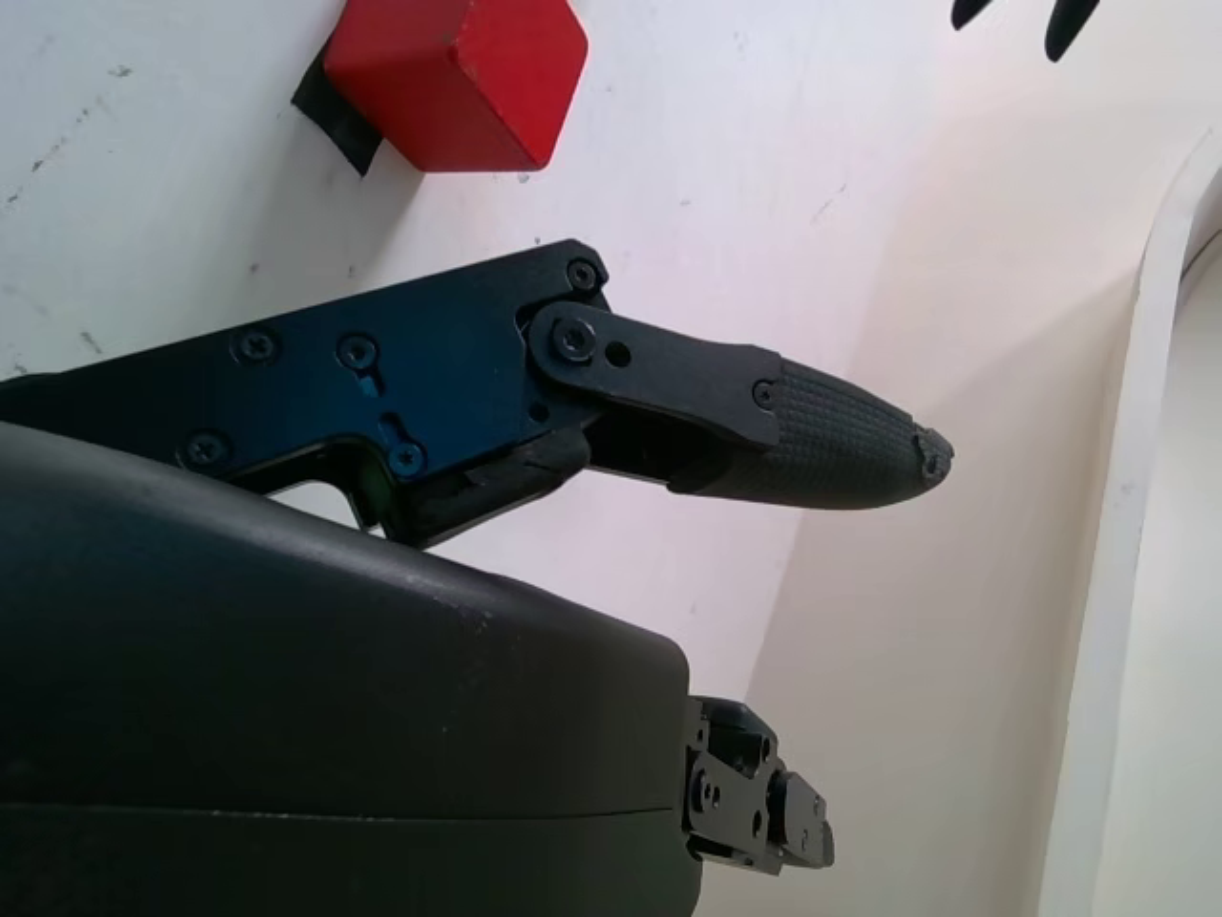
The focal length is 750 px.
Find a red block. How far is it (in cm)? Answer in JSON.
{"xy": [461, 67], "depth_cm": 17.8}
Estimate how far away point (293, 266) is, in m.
0.201
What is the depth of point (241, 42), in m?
0.178
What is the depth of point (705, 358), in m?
0.096
